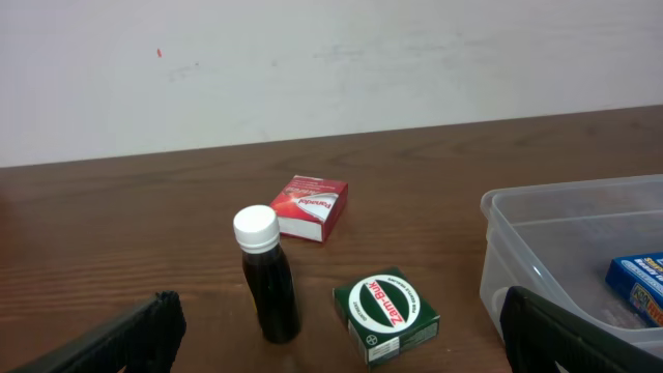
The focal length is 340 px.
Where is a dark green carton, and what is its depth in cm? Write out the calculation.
Pixel: (390, 317)
Edge pixels: (368, 275), (405, 349)
Span in pixels = √((405 - 368)² + (349 - 275)²) = 83 px
Actual span ≈ 6.4 cm
Depth = focal length × actual span / span in pixels = 340 × 6.4 / 83 = 26.2 cm
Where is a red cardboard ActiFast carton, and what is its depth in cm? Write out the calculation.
Pixel: (307, 205)
Edge pixels: (273, 200), (338, 213)
Span in pixels = √((338 - 273)² + (213 - 200)²) = 66 px
Actual span ≈ 7.6 cm
Depth = focal length × actual span / span in pixels = 340 × 7.6 / 66 = 39.2 cm
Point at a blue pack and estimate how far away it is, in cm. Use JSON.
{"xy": [634, 278], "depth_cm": 26.1}
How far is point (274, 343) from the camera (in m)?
0.268
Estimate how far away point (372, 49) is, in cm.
53.9
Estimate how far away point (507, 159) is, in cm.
50.3
